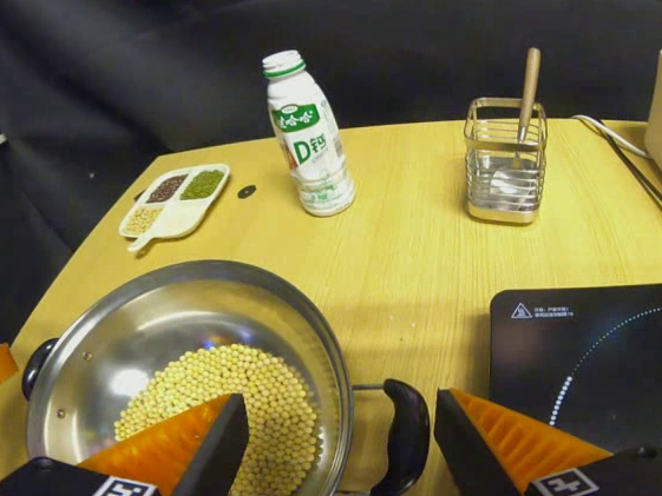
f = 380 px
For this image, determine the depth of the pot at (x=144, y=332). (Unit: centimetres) 30.1 cm
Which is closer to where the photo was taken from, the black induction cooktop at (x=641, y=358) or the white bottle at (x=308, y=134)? The black induction cooktop
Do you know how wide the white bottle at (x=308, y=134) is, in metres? 0.062 m
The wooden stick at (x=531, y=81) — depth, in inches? 12.9 in
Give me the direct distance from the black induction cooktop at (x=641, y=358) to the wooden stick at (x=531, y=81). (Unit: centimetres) 31.8 cm
